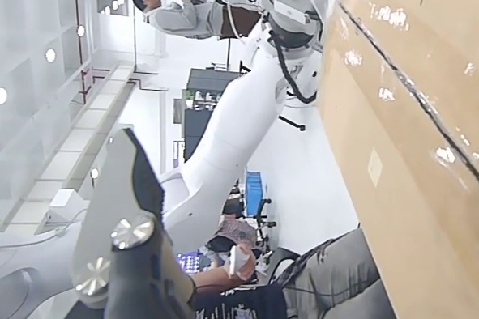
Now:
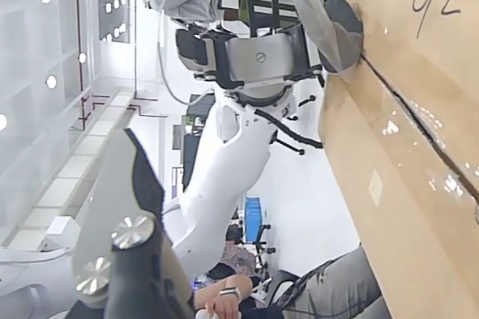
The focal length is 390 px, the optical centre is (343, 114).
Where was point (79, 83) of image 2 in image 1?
[79, 57]
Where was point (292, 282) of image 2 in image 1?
[292, 260]
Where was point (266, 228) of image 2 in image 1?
[266, 202]
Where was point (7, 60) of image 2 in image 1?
[5, 33]
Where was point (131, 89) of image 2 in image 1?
[131, 63]
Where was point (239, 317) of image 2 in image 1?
[239, 294]
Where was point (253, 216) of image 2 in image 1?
[254, 190]
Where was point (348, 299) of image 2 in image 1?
[349, 279]
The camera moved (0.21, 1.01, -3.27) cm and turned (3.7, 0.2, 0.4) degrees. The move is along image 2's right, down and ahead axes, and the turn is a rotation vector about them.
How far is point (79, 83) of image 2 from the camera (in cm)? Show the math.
In image 1: (79, 57)
Lens distortion: too large to triangulate
Estimated depth ~ 640.7 cm
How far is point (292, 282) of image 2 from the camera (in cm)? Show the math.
In image 1: (292, 260)
Lens distortion: small
With the camera's turn undone = (292, 260) rotated by (-3.7, -0.2, -0.4) degrees = (290, 290)
Shift in y = 290 - 282 = 8 px, too small to triangulate
Estimated depth ~ 128.1 cm
